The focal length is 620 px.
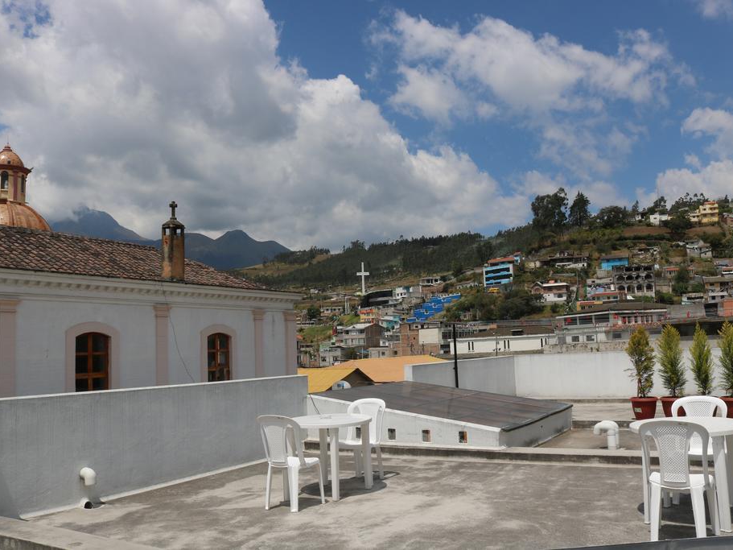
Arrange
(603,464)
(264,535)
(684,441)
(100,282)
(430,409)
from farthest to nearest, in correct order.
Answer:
1. (100,282)
2. (430,409)
3. (603,464)
4. (264,535)
5. (684,441)

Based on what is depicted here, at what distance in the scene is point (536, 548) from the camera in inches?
206

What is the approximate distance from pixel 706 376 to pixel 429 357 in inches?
707

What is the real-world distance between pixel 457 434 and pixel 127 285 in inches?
343

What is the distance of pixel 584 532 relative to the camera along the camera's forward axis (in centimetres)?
563

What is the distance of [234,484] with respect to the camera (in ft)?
29.6

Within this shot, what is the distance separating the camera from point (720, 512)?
5449 mm

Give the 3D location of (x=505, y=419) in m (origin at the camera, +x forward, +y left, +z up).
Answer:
(11.60, -2.60, -2.71)

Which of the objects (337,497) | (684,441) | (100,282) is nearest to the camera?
(684,441)

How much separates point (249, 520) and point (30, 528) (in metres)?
2.10

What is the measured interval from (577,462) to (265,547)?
501 cm

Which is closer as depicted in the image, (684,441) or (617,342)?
(684,441)

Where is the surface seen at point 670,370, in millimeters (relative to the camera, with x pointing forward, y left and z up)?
(13900, -6863, -2145)

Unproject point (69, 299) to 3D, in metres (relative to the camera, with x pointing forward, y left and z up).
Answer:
(13.97, 6.55, -0.55)

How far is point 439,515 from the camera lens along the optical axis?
21.3 feet

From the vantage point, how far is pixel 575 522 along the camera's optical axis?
236 inches

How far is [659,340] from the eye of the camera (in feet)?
50.7

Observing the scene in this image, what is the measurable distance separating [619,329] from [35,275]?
28.1 m

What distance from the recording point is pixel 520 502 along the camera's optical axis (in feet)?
22.5

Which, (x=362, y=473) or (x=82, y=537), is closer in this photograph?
(x=82, y=537)

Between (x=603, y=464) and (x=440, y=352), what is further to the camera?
(x=440, y=352)

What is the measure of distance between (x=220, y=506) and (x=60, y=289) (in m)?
8.29

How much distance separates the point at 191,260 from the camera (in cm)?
2125
